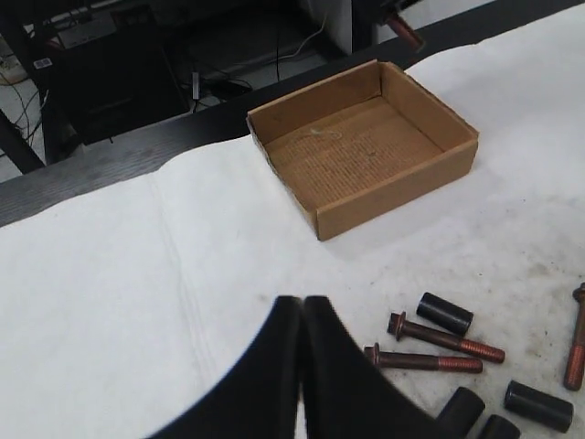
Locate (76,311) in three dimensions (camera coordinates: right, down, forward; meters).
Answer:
(-0.174, 0.089, 0.365)

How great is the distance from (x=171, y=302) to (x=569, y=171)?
1.149 feet

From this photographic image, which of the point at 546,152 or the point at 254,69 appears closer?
the point at 546,152

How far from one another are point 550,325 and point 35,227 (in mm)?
444

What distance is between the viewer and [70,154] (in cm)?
163.1

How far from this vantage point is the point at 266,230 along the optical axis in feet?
1.29

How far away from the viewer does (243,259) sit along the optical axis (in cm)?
37.6

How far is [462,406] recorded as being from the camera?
0.874 ft

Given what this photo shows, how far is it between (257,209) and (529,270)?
0.22 m

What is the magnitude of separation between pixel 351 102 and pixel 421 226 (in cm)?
17.5

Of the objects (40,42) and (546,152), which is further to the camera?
(40,42)

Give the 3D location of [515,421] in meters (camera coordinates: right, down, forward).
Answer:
(0.132, 0.131, 0.271)

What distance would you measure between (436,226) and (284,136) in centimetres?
18.3

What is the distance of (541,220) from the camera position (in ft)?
1.18

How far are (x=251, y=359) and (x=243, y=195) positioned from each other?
1.136 ft

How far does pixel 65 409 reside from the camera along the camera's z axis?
313 millimetres

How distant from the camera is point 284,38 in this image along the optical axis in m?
1.85

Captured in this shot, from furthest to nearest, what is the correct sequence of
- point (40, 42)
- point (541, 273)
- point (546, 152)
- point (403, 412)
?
point (40, 42) → point (546, 152) → point (541, 273) → point (403, 412)

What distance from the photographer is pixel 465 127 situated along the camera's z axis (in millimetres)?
387

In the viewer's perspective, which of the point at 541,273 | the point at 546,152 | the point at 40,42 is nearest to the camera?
the point at 541,273

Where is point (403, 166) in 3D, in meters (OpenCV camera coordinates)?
(0.102, -0.030, 0.417)

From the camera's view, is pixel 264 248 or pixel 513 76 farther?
pixel 513 76

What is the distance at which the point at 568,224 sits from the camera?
0.35m
